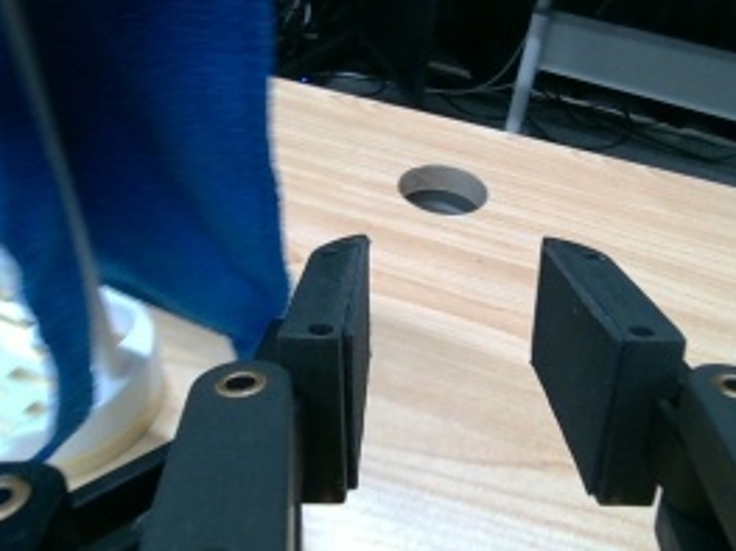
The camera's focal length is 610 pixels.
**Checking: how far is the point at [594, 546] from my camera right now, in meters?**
Depth: 0.186 meters.

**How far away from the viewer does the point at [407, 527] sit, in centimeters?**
Close to 18.8 centimeters.

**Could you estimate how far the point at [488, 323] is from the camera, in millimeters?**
Looks like 258 millimeters.

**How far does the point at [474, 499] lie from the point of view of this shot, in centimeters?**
I'd estimate 19.7 centimeters.

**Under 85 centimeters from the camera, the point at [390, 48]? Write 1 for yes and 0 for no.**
0

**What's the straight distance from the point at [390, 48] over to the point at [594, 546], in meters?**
Around 1.644 meters, point to point.

